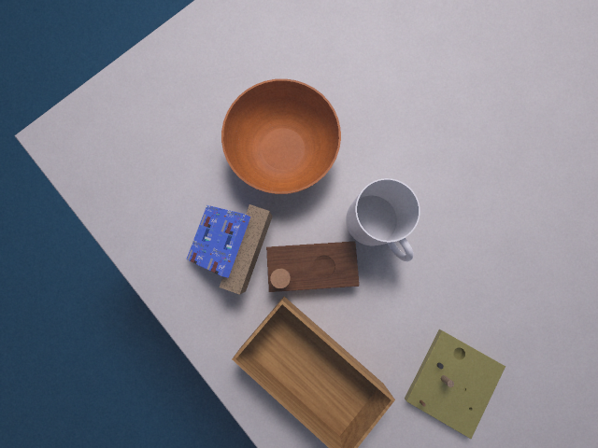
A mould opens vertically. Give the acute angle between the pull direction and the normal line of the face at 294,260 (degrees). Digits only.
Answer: 0
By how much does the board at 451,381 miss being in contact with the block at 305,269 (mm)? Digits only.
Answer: 141
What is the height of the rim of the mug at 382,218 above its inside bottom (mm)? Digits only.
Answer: 98
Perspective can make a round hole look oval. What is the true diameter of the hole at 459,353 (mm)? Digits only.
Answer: 18
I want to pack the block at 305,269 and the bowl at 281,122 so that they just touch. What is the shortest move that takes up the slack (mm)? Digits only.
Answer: 77
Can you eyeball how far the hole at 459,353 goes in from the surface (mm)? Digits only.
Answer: 10
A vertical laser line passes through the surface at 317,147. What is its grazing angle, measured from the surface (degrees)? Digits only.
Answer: 53
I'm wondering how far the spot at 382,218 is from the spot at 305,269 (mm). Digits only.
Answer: 148
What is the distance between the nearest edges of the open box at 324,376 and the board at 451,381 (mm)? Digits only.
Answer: 36
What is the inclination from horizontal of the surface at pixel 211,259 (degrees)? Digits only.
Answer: 41
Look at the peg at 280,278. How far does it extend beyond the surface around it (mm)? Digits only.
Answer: 28
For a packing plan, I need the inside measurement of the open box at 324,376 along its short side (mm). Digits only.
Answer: 94
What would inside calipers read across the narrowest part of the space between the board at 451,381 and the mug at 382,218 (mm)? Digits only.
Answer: 123
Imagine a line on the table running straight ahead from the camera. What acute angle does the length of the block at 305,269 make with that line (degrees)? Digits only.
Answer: 87
